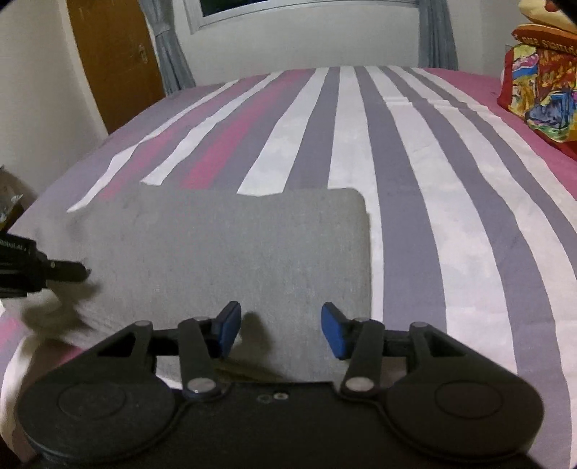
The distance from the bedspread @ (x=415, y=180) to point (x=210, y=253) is 236 millimeters.
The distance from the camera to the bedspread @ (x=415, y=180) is 268 millimeters.
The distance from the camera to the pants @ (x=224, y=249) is 232 millimeters.
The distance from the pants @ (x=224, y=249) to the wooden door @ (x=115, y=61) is 2371 millimeters.
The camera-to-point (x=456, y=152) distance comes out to 298 millimeters.
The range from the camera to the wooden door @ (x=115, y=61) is 1444 millimeters.
